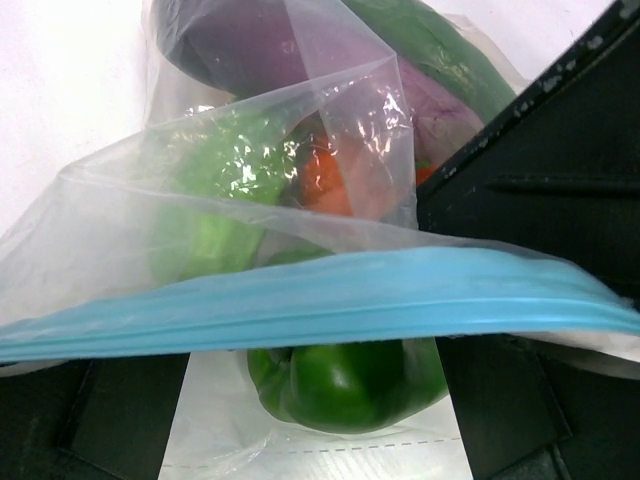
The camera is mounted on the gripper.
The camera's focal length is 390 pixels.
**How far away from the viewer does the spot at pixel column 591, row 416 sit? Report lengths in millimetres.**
Estimated at 63 mm.

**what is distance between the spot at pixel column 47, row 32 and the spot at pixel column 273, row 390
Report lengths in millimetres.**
About 233 mm, straight-line.

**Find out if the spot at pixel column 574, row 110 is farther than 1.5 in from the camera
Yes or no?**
Yes

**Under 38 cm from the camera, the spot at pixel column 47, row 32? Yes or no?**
Yes

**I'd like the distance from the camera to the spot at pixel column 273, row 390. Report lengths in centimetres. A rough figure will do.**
Estimated at 16 cm.

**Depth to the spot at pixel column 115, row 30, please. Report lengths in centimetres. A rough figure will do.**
Its depth is about 23 cm.

